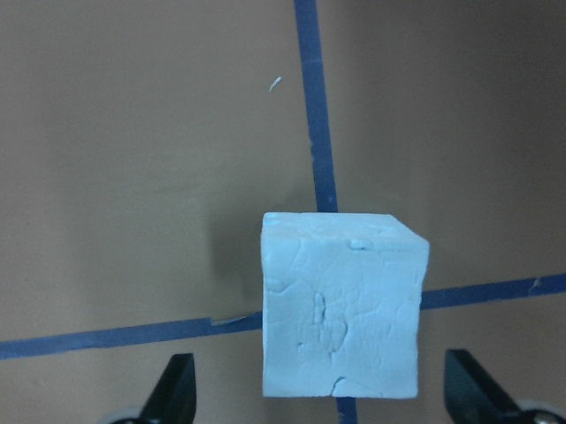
Q1. Is the surface at x=278, y=93 further away from the camera than the surface at x=409, y=318?
A1. Yes.

Q2. Depth reading at the surface at x=294, y=81 in mm? Roughly is fine.
A2. 188

Q3. What's the z-distance of the surface at x=19, y=326 from the camera in mm? Roughly is fine.
A3. 207

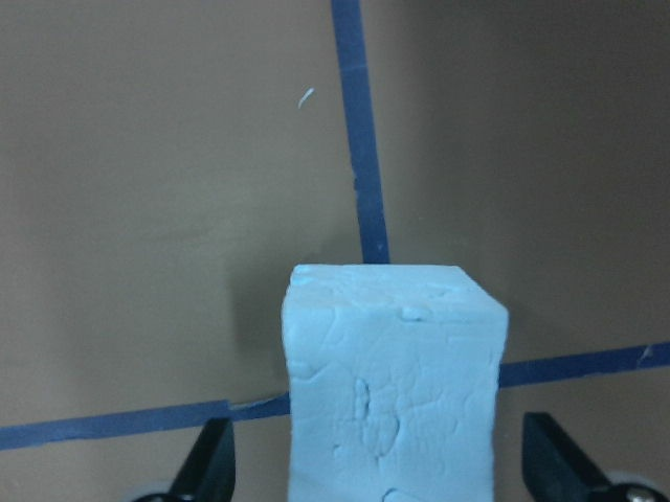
Q4. Depth reading at the surface at x=545, y=209 in mm? Roughly is fine.
A4. 179

Q5. What's the z-distance of the surface at x=175, y=65 from the camera in mm? Roughly is fine.
A5. 168

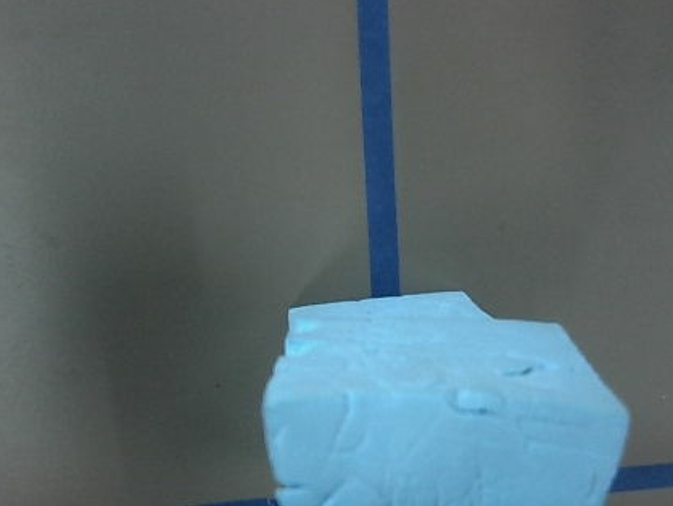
Q6. Depth reading at the surface at x=182, y=273 in mm? Roughly is fine.
A6. 253

Q7. What's the z-distance of the surface at x=501, y=371 from the camera in mm? Roughly is fine.
A7. 133

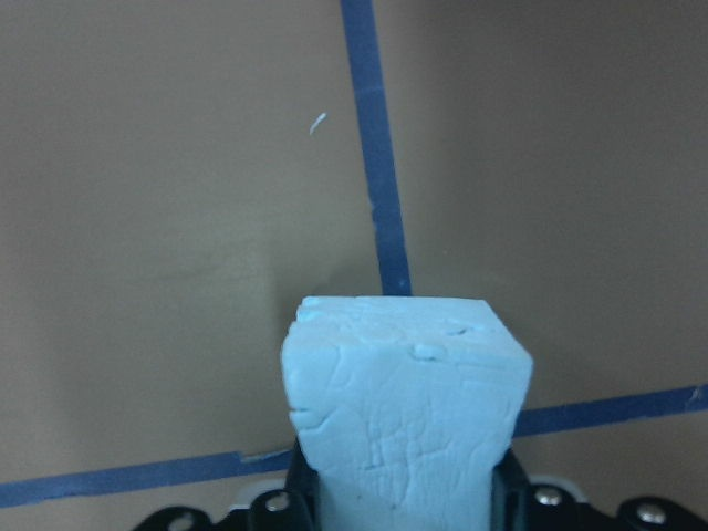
Q8. Depth reading at the surface at x=611, y=51 in mm? Roughly is fine.
A8. 163

Q9. What's the z-distance of the surface at x=283, y=466 from the camera in mm? Roughly is fine.
A9. 180

